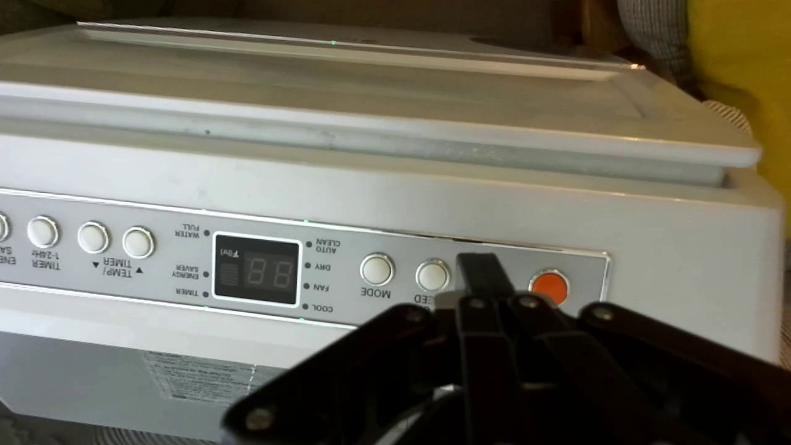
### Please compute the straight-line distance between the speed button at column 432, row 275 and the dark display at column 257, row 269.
About 8.3 centimeters.

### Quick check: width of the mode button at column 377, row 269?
About 1.6 centimeters.

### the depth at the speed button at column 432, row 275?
About 20.6 centimeters.

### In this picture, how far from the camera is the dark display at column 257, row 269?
About 21.4 centimeters.

